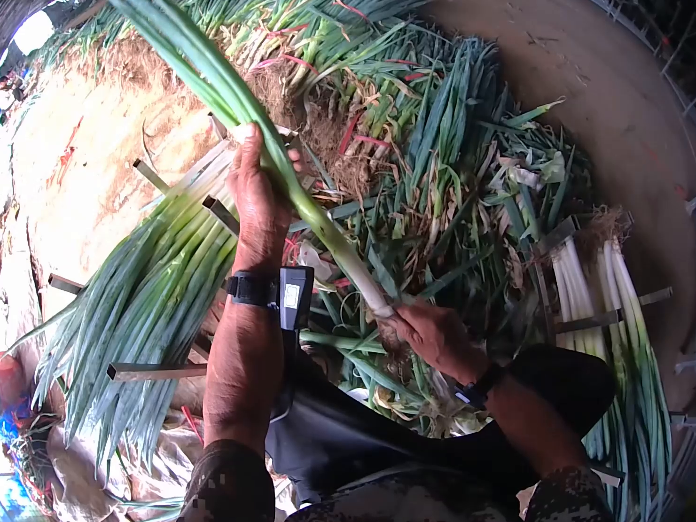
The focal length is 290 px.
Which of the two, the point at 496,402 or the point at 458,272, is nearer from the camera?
the point at 496,402

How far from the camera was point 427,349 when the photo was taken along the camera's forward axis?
1.227 ft

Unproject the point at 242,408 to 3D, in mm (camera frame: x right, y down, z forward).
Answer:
(-112, 160, 266)

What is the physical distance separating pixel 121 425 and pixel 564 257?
1.187 metres

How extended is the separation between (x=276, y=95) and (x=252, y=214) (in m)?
0.818

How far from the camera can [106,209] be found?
102.1 cm

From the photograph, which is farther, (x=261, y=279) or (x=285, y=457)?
(x=285, y=457)

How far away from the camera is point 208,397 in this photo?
0.869 feet

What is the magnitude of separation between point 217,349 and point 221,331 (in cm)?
2.1

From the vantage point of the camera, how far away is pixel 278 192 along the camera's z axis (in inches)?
13.22

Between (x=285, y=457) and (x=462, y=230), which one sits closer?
(x=285, y=457)

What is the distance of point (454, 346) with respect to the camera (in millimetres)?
358

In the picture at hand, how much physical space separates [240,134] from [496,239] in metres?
0.804

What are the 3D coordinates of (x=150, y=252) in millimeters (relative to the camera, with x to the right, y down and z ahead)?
(-487, -20, 594)

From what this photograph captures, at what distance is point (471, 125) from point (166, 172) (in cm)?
124.5

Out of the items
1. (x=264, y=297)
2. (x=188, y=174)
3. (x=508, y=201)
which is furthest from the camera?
(x=508, y=201)

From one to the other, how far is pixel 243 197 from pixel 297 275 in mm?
107

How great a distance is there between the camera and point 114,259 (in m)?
0.524

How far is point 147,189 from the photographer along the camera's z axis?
102.5 cm

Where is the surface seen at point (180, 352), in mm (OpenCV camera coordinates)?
(-380, 210, 552)

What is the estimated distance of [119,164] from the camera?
107.8 cm

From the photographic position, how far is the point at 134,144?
1.118 meters

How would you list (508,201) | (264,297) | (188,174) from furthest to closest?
(508,201) → (188,174) → (264,297)
